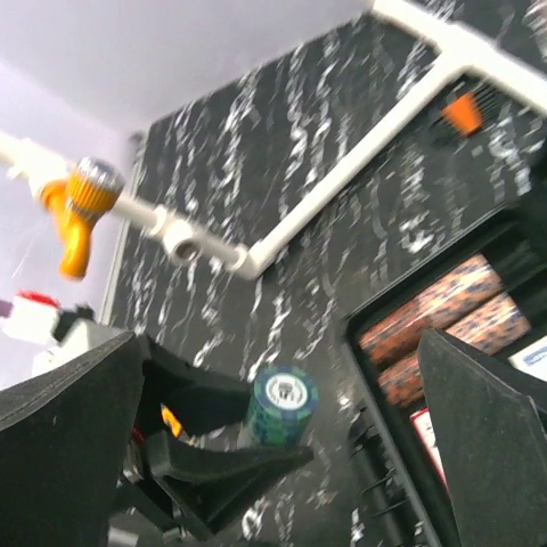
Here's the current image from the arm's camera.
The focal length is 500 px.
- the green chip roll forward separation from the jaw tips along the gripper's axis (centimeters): 5
